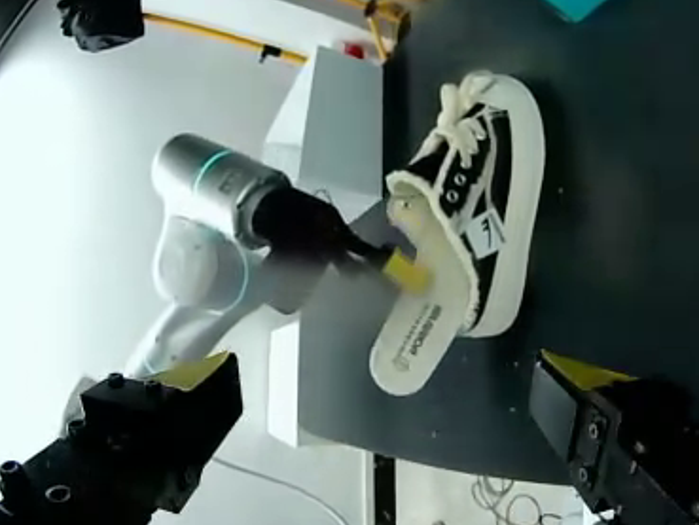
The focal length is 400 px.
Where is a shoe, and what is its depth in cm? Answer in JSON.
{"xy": [472, 179], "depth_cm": 33.6}
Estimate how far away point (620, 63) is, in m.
0.28
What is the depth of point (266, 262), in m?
0.37
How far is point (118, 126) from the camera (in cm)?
157.7
